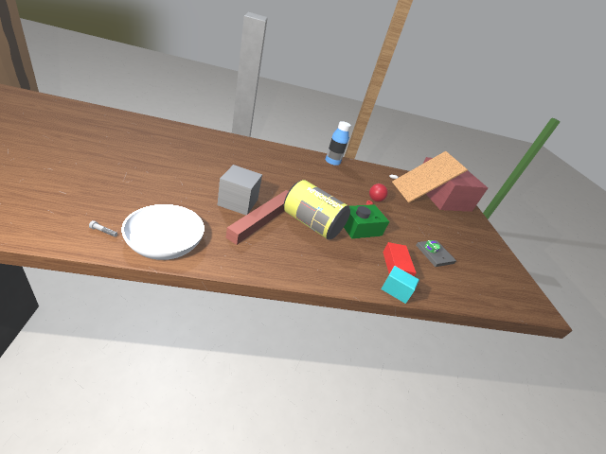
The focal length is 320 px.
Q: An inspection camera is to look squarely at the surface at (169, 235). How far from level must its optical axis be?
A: 90 degrees
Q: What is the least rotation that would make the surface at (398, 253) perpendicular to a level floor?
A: 90 degrees
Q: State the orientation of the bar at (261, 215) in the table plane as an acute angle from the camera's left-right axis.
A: 58 degrees
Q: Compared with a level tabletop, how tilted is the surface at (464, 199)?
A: 90 degrees
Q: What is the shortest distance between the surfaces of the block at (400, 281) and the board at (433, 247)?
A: 11cm
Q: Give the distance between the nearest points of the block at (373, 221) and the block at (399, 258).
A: 4cm
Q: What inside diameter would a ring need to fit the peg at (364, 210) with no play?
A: 3cm
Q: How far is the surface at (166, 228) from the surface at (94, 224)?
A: 10cm
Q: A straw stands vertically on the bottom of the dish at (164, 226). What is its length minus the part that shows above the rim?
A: 2cm
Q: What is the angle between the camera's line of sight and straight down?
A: 53 degrees
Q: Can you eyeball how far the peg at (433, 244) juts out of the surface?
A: 1cm
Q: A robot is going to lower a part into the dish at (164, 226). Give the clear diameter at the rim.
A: 11cm
